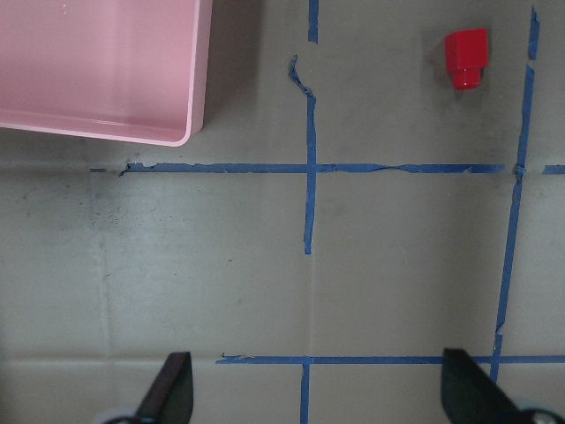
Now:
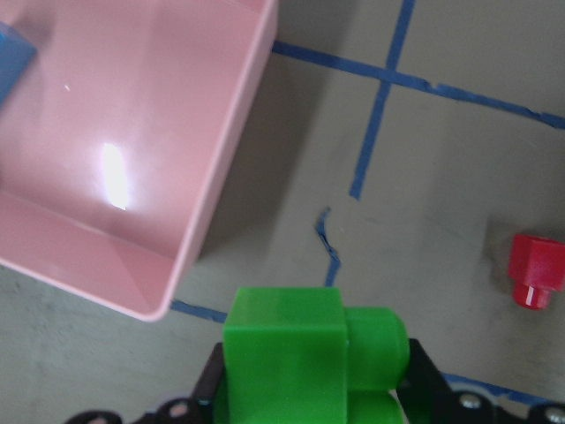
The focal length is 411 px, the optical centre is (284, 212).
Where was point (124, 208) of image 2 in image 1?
[135, 98]
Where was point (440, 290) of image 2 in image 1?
[397, 98]
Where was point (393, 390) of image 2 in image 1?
on the gripper
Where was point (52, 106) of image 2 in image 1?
[56, 29]
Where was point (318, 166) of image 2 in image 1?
[278, 22]
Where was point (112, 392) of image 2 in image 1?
[166, 252]
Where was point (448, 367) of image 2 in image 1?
[420, 159]
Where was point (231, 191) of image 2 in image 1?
[215, 61]
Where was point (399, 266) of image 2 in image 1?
[361, 88]
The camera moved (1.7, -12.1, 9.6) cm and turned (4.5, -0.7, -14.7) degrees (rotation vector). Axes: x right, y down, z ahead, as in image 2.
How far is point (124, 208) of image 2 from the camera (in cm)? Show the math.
Same point in image 1: (135, 98)
Lens distortion: small
Without the rotation = (135, 98) rotated by (-4.5, 0.7, 14.7) degrees = (173, 100)
Disparity in y = 100 - 208 = -108 px
Pixels from centre = 100 - 212 = -112 px
Depth = (focal length · move down - pixels from centre · move ahead) / disparity = (411 · (-12.1) - (-112) · 9.6) / (-108) = (-4973.1 - (-1075.2)) / (-108) = -3897.9 / (-108) = 36.1 cm
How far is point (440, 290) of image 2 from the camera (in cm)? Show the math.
Same point in image 1: (397, 98)
Lens distortion: small
Without the rotation = (397, 98) rotated by (-4.5, 0.7, 14.7) degrees = (421, 164)
Disparity in y = 164 - 290 = -126 px
Pixels from centre = 164 - 212 = -48 px
Depth = (focal length · move down - pixels from centre · move ahead) / disparity = (411 · (-12.1) - (-48) · 9.6) / (-126) = (-4973.1 - (-460.8)) / (-126) = -4512.3 / (-126) = 35.8 cm
